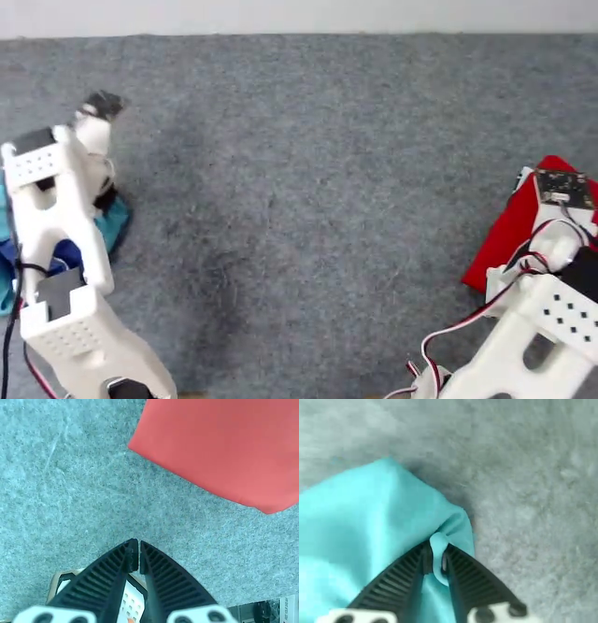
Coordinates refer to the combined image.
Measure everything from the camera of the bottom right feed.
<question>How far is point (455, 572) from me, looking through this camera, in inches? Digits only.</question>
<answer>4.1</answer>
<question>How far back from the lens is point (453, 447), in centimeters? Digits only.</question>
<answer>14.8</answer>
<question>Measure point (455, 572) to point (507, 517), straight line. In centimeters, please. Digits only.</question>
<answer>7.6</answer>
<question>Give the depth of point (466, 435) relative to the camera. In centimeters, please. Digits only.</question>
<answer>14.5</answer>
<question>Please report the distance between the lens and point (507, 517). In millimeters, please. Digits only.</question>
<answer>162</answer>
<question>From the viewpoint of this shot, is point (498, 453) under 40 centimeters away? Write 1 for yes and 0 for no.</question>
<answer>1</answer>
